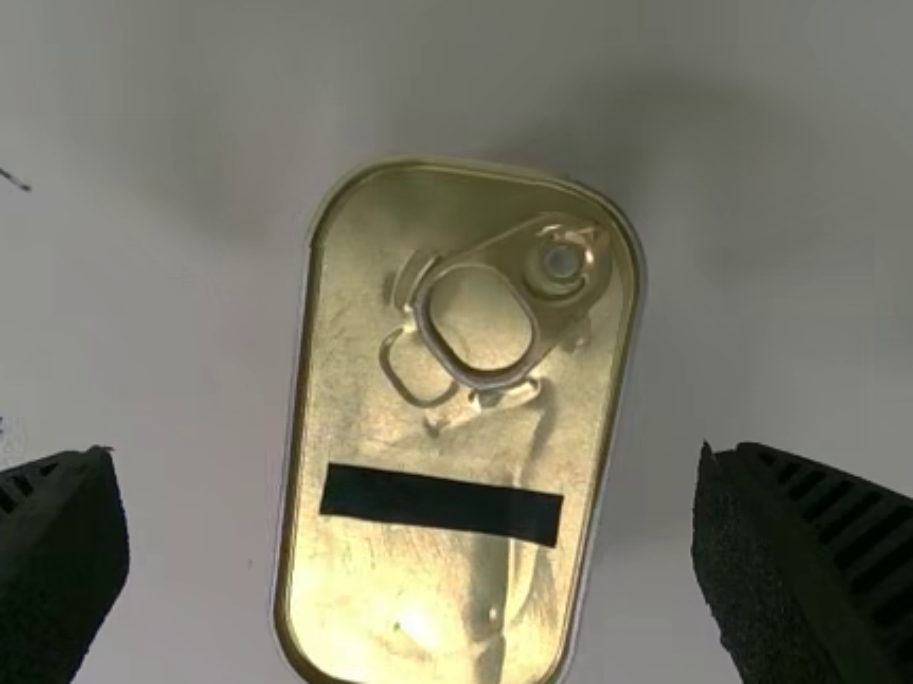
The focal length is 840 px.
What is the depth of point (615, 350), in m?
0.149
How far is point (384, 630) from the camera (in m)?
0.158
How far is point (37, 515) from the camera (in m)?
0.095
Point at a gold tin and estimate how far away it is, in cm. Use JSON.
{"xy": [511, 441], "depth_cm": 15.2}
